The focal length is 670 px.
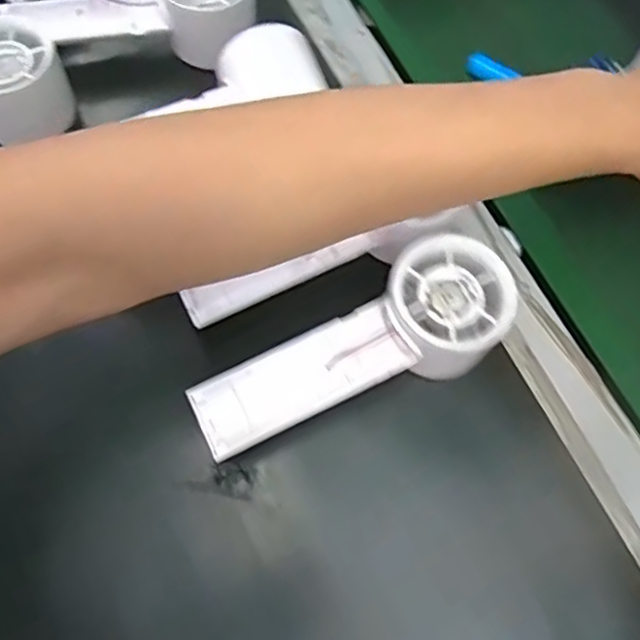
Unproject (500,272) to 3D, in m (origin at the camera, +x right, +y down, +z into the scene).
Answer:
(0.087, -0.024, 0.324)

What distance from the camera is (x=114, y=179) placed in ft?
0.685

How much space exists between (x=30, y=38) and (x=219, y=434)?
0.813 feet

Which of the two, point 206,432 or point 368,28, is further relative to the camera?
point 368,28

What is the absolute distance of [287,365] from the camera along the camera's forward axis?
33.3 cm

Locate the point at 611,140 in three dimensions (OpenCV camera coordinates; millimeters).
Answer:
(114, -71, 258)

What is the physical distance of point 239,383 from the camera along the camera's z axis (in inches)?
12.89

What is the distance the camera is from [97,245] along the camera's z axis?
21.8 cm

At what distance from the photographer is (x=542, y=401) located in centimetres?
36.4

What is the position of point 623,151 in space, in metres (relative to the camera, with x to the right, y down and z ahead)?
(0.122, -0.068, 0.265)

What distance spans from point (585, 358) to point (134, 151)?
0.270 m

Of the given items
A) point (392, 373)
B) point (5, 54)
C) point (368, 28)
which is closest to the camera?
point (392, 373)

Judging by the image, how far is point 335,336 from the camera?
334mm

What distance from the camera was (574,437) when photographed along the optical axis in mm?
361

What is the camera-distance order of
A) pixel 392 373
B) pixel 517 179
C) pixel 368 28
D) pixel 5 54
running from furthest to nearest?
pixel 368 28 → pixel 5 54 → pixel 392 373 → pixel 517 179

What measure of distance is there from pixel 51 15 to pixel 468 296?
0.310 m

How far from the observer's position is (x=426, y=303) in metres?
0.325

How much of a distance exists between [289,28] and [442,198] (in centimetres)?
17.3

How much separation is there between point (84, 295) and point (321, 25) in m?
0.302

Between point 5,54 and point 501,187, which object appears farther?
point 5,54

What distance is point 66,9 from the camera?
0.402 m

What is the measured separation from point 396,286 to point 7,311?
17.6 centimetres

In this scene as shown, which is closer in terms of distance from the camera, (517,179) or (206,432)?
(517,179)
